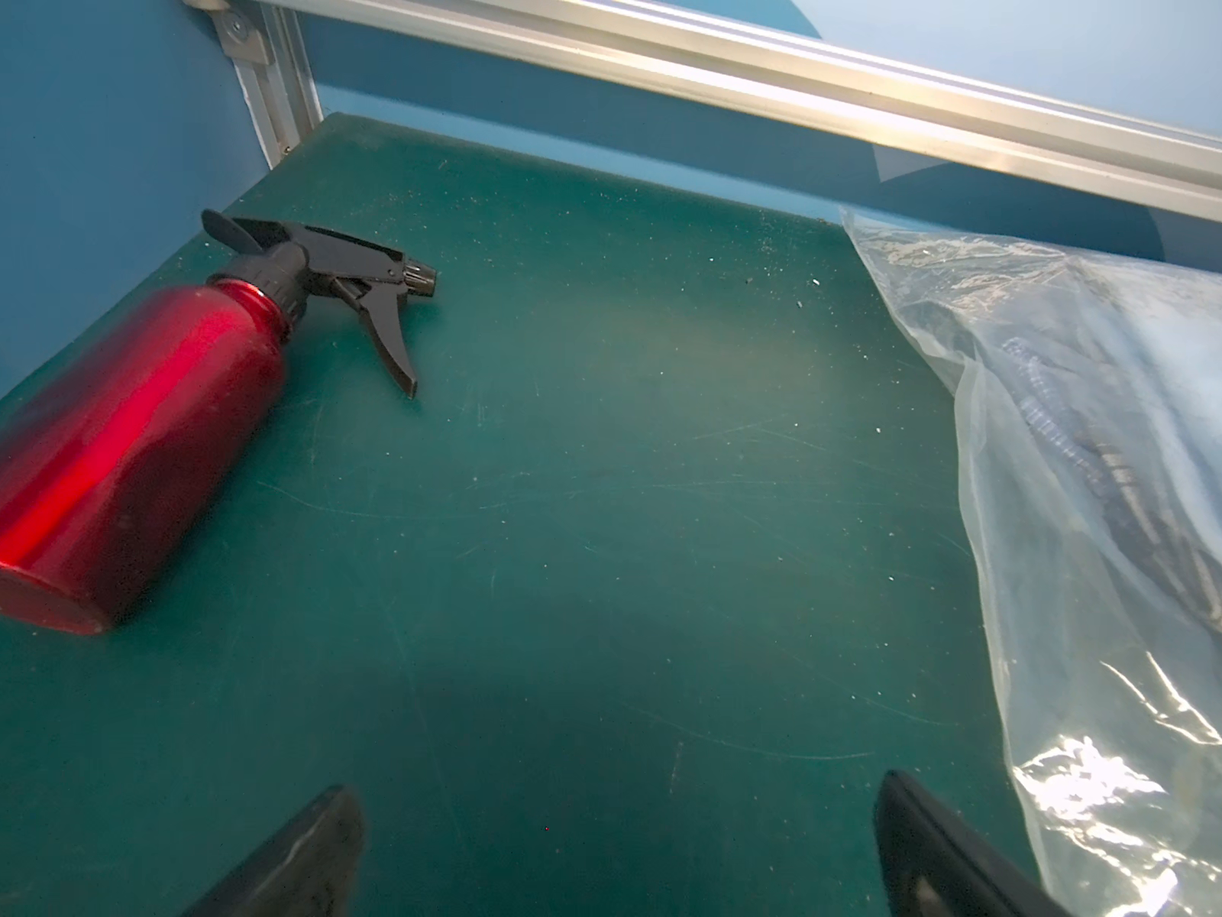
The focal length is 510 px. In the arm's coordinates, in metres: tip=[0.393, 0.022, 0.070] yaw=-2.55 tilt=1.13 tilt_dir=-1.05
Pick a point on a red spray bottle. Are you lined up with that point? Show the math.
Red spray bottle: at (127, 445)
Where the gripper would land if it went straight down: (583, 801)
Gap right in the picture ≈ -0.141 m
Gap up in the picture ≈ 0.078 m
Picture right, in the arm's axes = (cos(yaw), sin(yaw)) = (cos(-2.55), sin(-2.55)) = (-0.830, -0.558)
Picture up, in the arm's axes = (-sin(yaw), cos(yaw)) = (0.558, -0.830)
Move = gap right × picture right + gap up × picture up = -0.141 × (-0.830, -0.558) + 0.078 × (0.558, -0.830) = (0.161, 0.014) m
Target = tip + move = (0.393, 0.022) + (0.161, 0.014) = (0.554, 0.036) m
Distance to move = √(0.161² + 0.014²) = 0.162 m
Lined up (within 0.02 m)? 0.162 ≥ 0.02, so no
